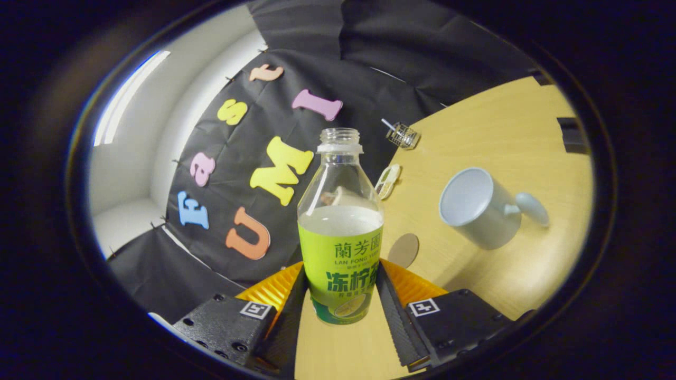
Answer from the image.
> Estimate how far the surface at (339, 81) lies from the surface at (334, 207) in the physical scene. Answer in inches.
41.3
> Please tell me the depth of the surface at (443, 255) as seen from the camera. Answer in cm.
20.9
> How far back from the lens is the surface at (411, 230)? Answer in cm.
33.6
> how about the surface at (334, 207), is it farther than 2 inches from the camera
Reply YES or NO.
YES.
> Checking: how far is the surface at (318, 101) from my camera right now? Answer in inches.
32.1
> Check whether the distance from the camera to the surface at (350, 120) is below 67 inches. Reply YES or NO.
YES.
